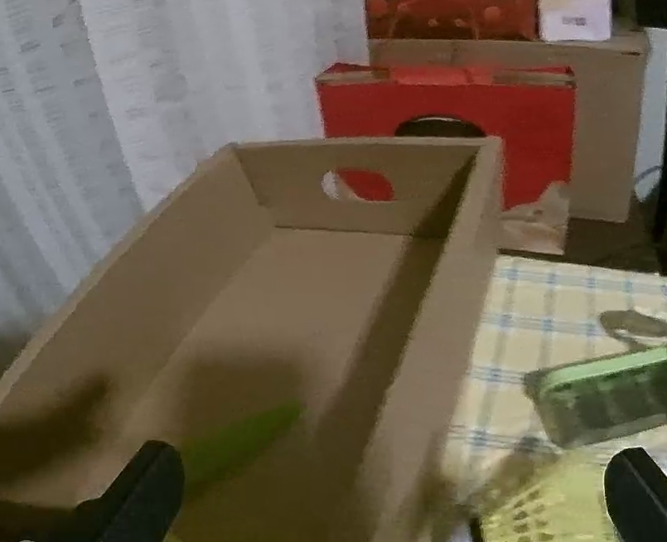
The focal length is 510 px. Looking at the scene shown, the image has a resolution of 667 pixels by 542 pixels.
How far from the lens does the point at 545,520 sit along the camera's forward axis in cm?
18.7

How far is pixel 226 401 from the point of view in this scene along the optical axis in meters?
0.318

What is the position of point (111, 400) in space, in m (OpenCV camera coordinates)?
(-0.153, 0.085, 0.313)

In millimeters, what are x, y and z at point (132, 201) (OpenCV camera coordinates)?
(-174, -60, 411)

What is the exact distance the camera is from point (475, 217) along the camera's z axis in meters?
0.263

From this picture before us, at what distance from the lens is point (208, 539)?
0.242m

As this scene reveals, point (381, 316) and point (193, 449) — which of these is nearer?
point (193, 449)

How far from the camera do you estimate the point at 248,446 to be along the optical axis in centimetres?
28.7

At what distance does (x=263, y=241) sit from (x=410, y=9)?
1.232 feet

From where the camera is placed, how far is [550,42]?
545mm

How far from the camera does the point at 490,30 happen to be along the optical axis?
1.874 ft

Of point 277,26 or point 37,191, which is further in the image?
point 277,26

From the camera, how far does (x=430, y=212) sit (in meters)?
0.386

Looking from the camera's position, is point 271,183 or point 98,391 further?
point 271,183

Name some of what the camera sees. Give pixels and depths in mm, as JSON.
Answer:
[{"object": "green case", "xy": [616, 395], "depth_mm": 241}, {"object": "box", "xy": [408, 412], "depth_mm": 178}]

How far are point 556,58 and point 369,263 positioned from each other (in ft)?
1.258

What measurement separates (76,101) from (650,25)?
28.18 inches

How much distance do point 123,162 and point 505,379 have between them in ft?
1.102
